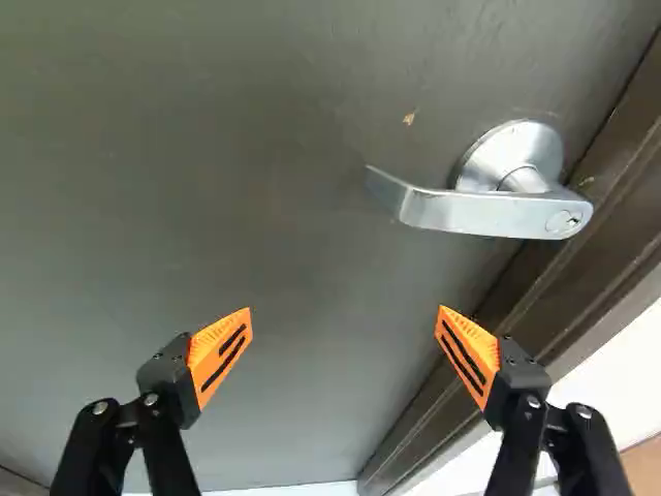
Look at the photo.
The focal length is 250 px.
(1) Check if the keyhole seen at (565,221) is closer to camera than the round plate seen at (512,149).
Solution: Yes
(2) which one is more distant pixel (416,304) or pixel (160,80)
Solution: Pixel (416,304)
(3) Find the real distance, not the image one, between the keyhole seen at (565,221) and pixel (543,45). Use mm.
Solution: Approx. 114 millimetres
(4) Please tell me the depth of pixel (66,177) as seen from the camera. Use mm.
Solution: Approx. 171 millimetres
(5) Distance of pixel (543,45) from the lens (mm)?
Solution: Approx. 152 millimetres
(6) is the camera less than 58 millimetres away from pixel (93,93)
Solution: No
